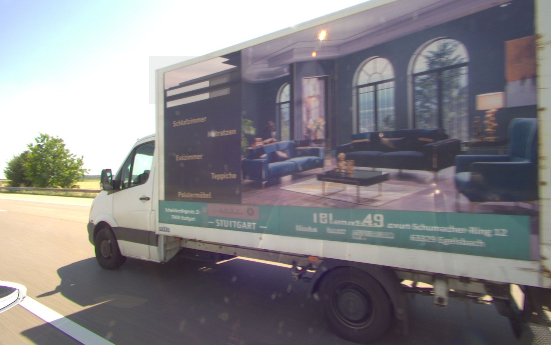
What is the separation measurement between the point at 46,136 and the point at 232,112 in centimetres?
4703

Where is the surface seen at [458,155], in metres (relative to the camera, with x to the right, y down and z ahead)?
(1.38, -0.16, 2.12)

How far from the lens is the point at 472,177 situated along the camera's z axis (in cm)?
207

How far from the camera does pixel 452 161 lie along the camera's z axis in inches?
83.5

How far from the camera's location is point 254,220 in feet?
9.95

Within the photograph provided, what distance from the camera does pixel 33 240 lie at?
7130mm

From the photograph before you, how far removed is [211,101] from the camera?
133 inches

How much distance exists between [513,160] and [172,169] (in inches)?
149

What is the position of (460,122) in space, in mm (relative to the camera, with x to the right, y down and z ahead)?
(1394, -399, 2127)

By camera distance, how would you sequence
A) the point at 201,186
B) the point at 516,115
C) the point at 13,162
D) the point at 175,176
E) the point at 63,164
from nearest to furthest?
the point at 516,115 → the point at 201,186 → the point at 175,176 → the point at 63,164 → the point at 13,162

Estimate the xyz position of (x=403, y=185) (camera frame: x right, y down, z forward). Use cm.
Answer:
(104, 6, 231)

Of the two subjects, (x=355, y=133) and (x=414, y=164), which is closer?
(x=414, y=164)

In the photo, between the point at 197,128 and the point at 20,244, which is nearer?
the point at 197,128

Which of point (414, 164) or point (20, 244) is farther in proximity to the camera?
point (20, 244)

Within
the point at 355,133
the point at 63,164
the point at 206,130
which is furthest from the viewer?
the point at 63,164

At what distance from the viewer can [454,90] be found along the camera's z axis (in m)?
2.15

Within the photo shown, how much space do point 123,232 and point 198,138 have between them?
213 centimetres

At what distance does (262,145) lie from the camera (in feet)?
9.82

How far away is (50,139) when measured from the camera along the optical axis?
38.8m

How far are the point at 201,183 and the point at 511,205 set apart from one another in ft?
10.3

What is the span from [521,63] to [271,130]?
2.02 meters

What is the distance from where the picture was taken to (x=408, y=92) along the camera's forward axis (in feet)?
7.50

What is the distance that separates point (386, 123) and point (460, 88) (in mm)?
570
